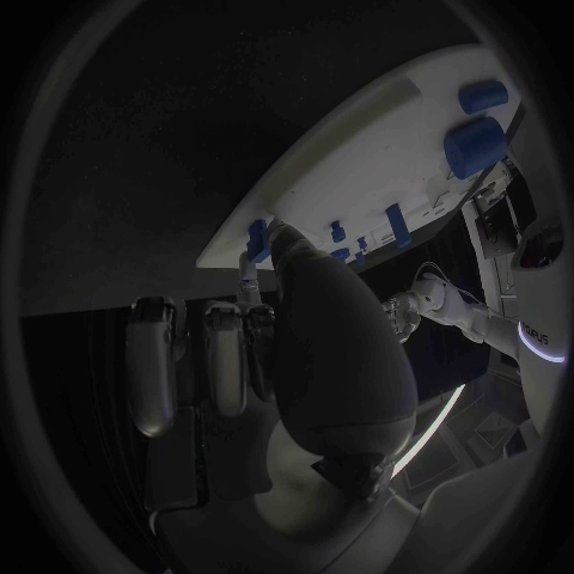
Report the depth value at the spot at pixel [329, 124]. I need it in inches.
About 2.7 in.
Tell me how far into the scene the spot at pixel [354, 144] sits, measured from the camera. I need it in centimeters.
It's 6.8 cm away.
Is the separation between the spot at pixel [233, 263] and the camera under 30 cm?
Yes
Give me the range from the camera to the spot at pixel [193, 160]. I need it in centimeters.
The spot at pixel [193, 160] sits about 7.2 cm away.
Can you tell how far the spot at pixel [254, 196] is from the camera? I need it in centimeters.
I'd estimate 10.7 cm.
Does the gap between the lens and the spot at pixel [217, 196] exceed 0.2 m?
No
